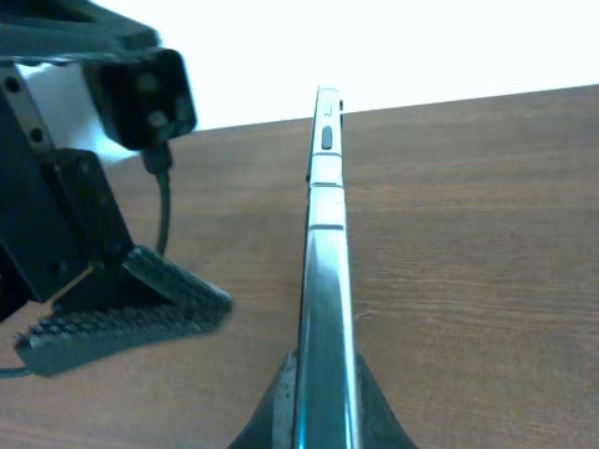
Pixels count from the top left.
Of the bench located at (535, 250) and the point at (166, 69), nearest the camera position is the point at (166, 69).
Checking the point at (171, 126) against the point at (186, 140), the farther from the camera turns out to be the point at (186, 140).
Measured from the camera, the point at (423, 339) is 29.7 cm away.
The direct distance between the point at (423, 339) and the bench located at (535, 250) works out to 11.3 cm.
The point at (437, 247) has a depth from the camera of 33.7 cm.
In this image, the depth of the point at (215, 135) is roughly 57.0 cm.
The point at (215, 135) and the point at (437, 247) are 35.9 cm apart.
